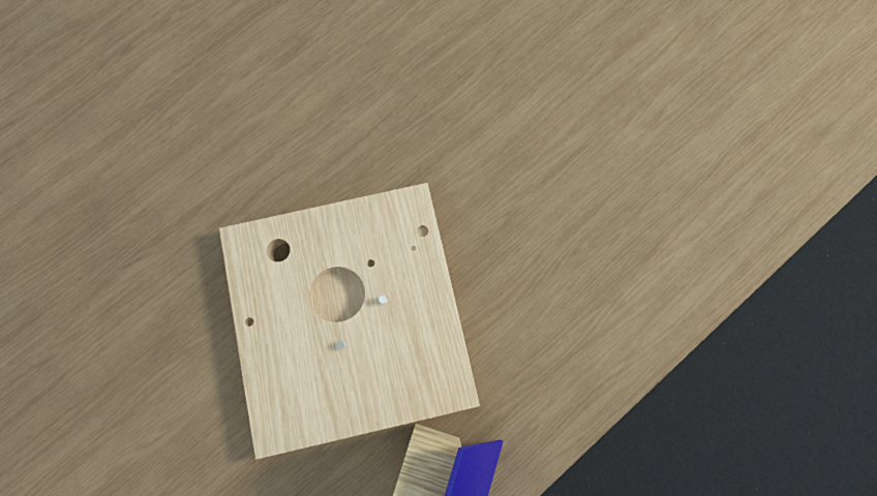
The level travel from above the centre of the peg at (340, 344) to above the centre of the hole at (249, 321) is 9 centimeters.
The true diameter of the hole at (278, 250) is 2 centimeters.
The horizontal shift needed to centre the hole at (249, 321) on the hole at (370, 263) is 13 centimeters.
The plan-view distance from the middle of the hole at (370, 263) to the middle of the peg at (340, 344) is 8 centimeters.
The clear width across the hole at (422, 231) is 1 centimeter.
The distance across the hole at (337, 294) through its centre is 5 centimeters.
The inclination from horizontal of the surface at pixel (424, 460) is 0 deg.
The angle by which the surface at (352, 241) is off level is 0 deg.
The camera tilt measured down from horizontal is 79 deg.
